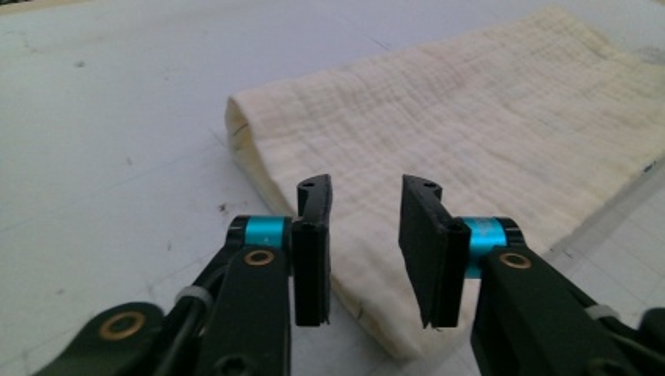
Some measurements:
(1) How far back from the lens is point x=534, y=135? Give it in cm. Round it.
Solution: 20 centimeters.
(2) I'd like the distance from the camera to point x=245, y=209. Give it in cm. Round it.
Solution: 15 centimeters.
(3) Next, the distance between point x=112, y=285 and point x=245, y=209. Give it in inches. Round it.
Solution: 2 inches.
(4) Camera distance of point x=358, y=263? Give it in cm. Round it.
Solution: 14 centimeters.
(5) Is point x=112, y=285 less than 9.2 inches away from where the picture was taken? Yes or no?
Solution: Yes.
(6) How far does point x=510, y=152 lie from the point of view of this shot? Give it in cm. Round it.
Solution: 19 centimeters.
